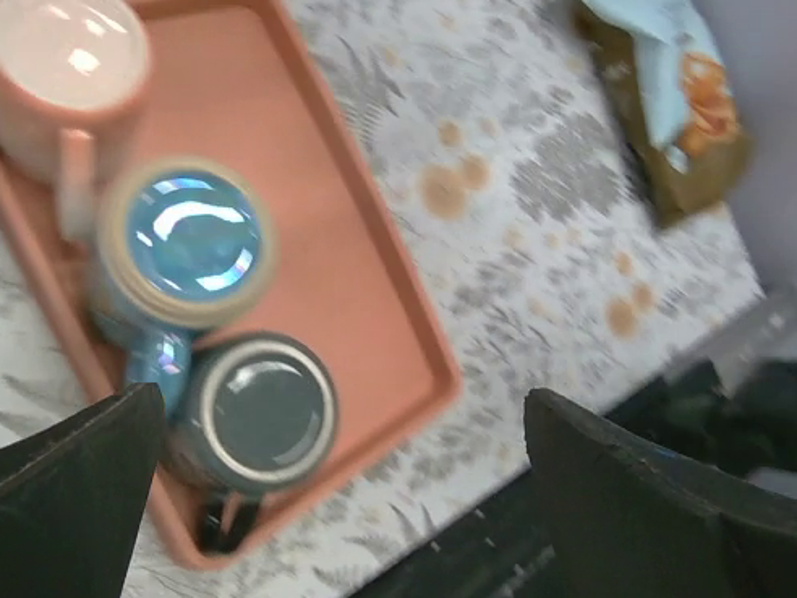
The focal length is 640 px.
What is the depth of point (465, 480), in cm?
49.4
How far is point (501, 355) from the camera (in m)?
0.53
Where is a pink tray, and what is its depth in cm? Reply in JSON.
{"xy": [242, 99], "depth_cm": 44.2}
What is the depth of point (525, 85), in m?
0.59
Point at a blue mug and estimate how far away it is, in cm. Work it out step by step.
Pixel: (185, 243)
Opposite edges: (97, 214), (234, 319)
Size in the image = sqrt((234 - 97)**2 + (319 - 214)**2) = 173 px
Real size ~ 7.5 cm
Depth = focal length * real size / size in the image = 640 * 7.5 / 173 = 27.7 cm
